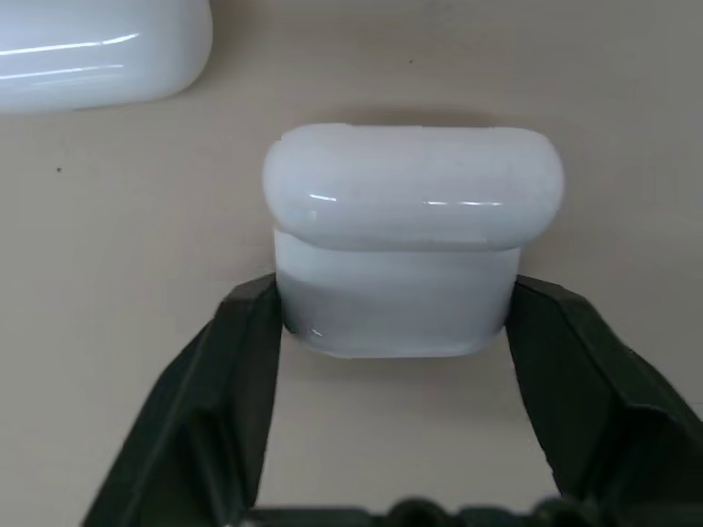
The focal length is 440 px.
### Tell me the distance from the viewpoint to the white case at <410, 236>.
7.3 centimetres

### How far is pixel <102, 30> from me, looking through this camera?
6.7 centimetres

### How far off is pixel <589, 493> from whoever took this picture?
6.8 centimetres

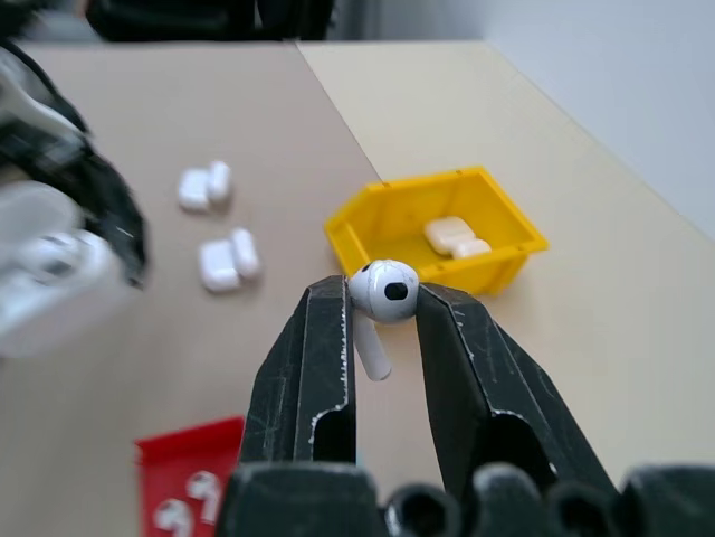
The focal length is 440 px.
### Tell me the distance from the viewpoint to pixel <536, 371>.
6.4 centimetres

### How far is the earbuds at <383, 293> from me, looking through this camera?
9.5 centimetres

### How far off is pixel <480, 453> from whoever took this picture?
6.2 centimetres

